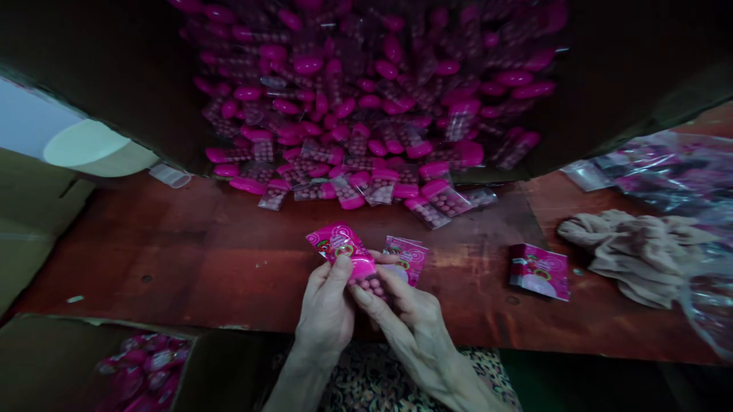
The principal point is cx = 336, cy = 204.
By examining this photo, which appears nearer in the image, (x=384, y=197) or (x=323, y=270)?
(x=323, y=270)

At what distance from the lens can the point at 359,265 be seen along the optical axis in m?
0.18

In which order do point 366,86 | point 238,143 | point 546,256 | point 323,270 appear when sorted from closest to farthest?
point 323,270 < point 546,256 < point 366,86 < point 238,143

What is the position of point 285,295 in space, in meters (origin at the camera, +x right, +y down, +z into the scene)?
(-0.066, 0.157, 0.234)

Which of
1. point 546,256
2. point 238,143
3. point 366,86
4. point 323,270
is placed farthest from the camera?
point 238,143

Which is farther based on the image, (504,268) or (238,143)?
(238,143)

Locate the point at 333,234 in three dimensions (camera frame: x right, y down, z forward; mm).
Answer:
(-3, 42, 194)

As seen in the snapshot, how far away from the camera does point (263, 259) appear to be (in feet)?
0.85

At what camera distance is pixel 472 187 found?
292 mm

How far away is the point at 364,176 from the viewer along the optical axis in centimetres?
27.4

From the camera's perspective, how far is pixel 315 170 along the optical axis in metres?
0.29

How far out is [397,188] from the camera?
0.28m

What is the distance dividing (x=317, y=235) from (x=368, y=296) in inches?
3.59

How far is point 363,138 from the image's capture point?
296 mm

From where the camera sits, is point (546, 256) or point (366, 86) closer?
point (546, 256)

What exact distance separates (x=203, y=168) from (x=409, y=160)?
0.35 metres

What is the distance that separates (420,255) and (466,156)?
7.74 inches

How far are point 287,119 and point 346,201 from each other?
0.21 meters

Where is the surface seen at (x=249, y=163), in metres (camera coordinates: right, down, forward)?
(-0.157, -0.099, 0.325)

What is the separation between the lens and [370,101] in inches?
10.99

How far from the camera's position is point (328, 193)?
0.29m

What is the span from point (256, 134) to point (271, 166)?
0.07 m

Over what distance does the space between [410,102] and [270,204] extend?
0.975ft
